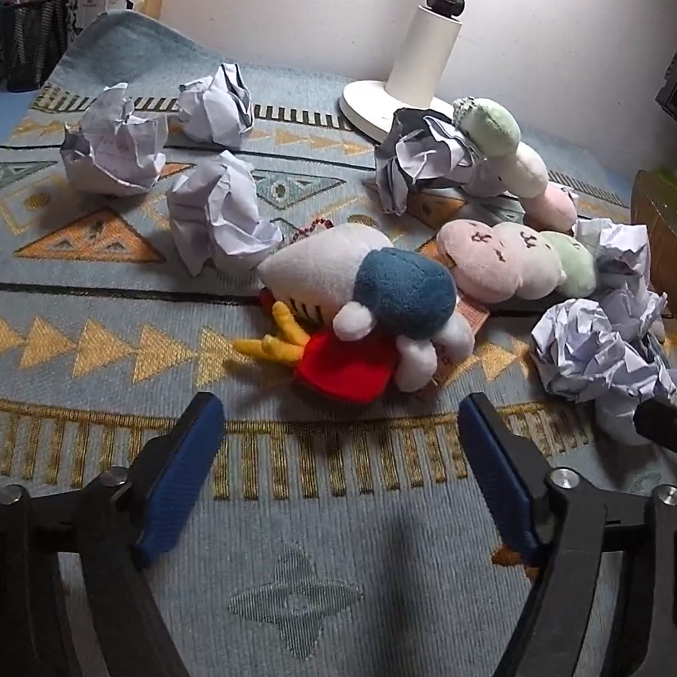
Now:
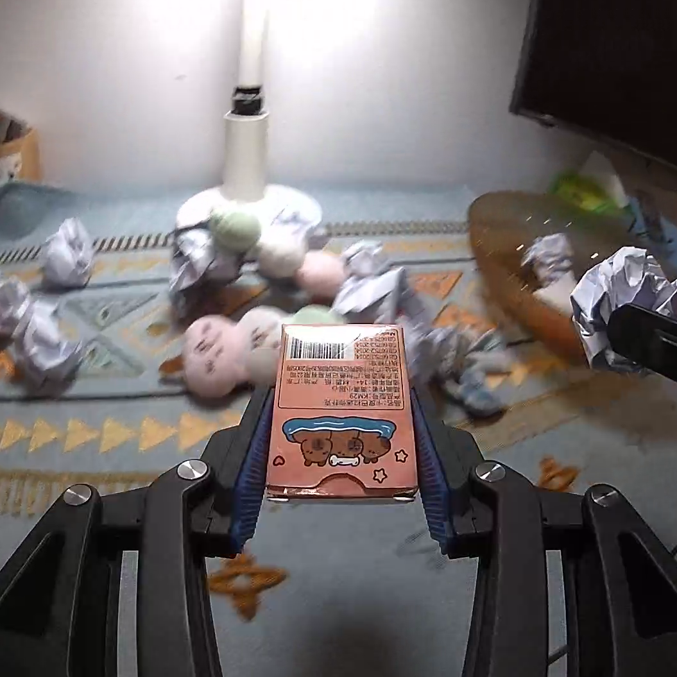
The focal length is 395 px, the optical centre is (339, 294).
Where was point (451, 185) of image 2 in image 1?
[573, 145]
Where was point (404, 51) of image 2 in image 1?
[578, 10]
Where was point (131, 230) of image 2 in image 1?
[276, 101]
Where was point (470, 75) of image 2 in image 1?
[621, 53]
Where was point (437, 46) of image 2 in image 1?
[604, 17]
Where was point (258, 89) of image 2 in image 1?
out of view
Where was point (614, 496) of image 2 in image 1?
on the gripper
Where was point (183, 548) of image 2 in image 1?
on the gripper
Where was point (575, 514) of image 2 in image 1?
on the gripper
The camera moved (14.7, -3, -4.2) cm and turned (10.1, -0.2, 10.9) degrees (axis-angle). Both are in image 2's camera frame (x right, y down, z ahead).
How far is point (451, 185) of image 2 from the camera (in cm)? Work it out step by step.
Same point in image 1: (573, 145)
Lens distortion: too large to triangulate
Estimated depth ≈ 56.4 cm
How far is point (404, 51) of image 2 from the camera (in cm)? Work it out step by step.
Same point in image 1: (578, 10)
Lens distortion: too large to triangulate
Estimated depth ≈ 42.6 cm
